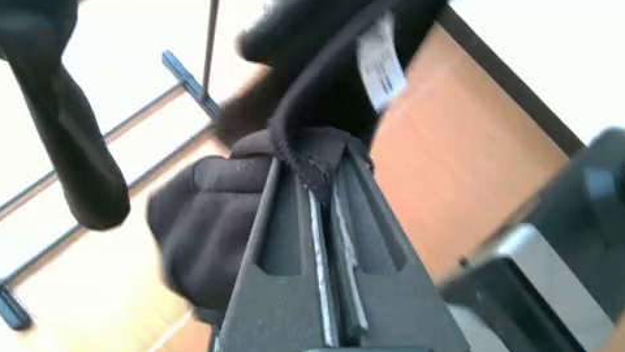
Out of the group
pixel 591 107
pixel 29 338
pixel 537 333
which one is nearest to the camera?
pixel 537 333

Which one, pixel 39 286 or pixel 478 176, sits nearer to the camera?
pixel 39 286

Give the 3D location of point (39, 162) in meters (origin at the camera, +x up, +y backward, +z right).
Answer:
(0.039, -1.172, -0.790)

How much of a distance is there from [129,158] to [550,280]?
1118 mm

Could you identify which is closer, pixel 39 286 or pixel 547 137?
pixel 39 286

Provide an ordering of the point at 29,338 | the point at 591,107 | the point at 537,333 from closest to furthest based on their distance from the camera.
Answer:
1. the point at 537,333
2. the point at 29,338
3. the point at 591,107

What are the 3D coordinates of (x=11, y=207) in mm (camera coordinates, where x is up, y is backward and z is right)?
(-89, -1117, -836)

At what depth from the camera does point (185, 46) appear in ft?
4.559

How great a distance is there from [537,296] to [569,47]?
1.276m

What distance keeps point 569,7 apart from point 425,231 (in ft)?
2.729

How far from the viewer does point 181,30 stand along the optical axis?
1405 mm

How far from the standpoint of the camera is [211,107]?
1.315 metres

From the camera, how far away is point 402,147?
4.945 ft

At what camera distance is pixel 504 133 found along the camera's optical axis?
1636 millimetres

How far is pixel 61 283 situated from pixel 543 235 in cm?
113.9

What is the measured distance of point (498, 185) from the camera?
1552 mm

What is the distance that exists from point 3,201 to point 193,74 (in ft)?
2.172

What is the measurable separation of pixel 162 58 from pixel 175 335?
0.856 metres

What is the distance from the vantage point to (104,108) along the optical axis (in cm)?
125.5

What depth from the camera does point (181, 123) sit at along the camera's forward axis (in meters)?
1.307

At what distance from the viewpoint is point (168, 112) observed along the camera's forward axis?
1307 millimetres

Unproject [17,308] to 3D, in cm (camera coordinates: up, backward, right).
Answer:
(-34.2, -104.7, -76.2)

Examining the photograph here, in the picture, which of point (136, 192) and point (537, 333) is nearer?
point (537, 333)
